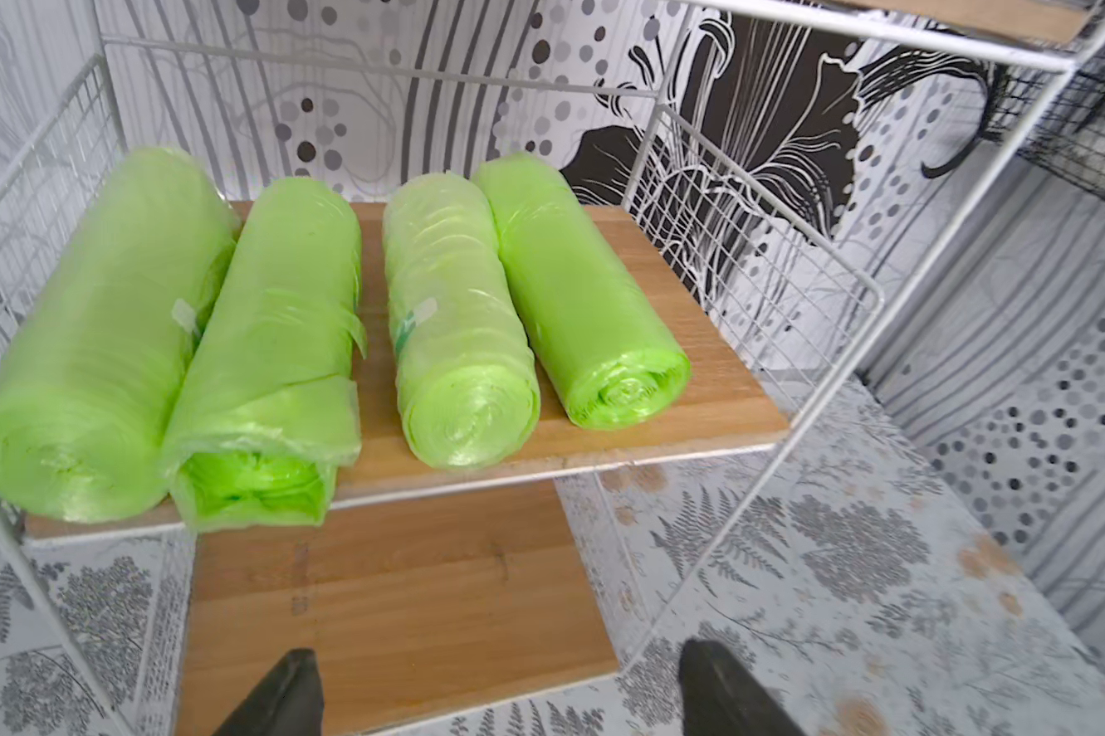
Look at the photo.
- If the picture were rotated 90 degrees to the left, would the light green roll at pixel (67,421) sit below or above the stickered green roll at pixel (261,438)?
[A] below
[B] above
- A
- Seen by the camera, which item is not farther left, the light green roll at pixel (67,421) or the stickered green roll at pixel (261,438)?
[A] the light green roll
[B] the stickered green roll
- B
